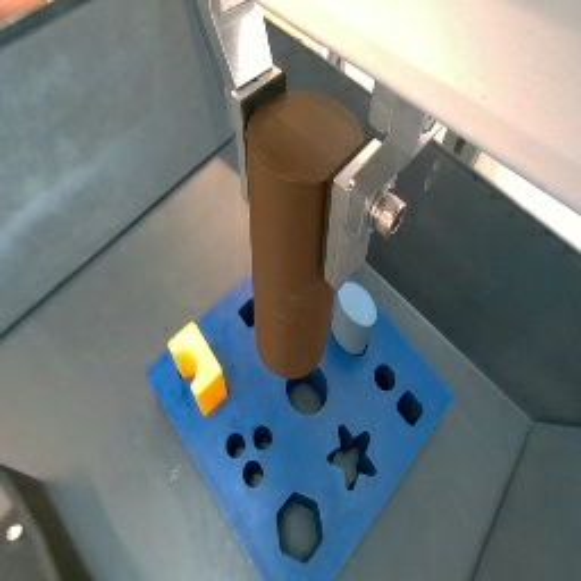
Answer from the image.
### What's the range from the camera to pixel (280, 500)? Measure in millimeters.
321 millimeters

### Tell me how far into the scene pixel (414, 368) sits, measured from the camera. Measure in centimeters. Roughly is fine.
37 centimeters

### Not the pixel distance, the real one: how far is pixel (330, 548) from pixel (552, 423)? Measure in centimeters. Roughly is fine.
28 centimeters

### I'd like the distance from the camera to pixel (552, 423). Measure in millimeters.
389 millimeters

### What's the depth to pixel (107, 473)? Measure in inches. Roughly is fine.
15 inches

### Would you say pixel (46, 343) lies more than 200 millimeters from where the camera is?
yes

